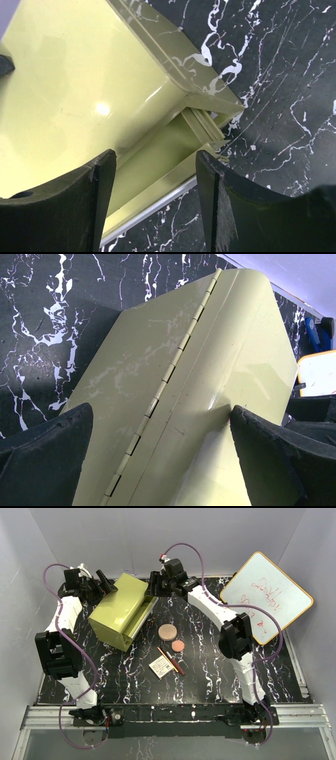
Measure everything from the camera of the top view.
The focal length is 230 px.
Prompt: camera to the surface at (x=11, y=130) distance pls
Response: Looks like 19.6 cm.

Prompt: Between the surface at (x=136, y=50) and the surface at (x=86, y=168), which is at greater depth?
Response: The surface at (x=136, y=50) is more distant.

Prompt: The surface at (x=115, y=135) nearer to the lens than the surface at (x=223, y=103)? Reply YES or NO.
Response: YES

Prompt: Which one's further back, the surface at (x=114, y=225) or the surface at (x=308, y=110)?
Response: The surface at (x=308, y=110) lies farther out.

